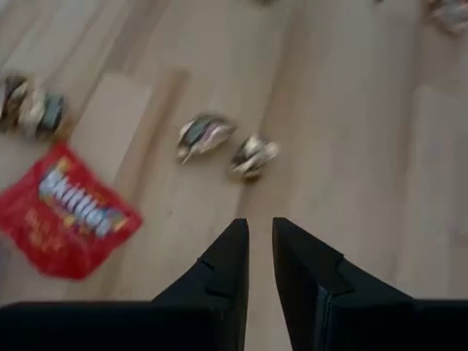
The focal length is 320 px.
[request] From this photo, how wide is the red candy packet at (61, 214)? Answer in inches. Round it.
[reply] 3 in
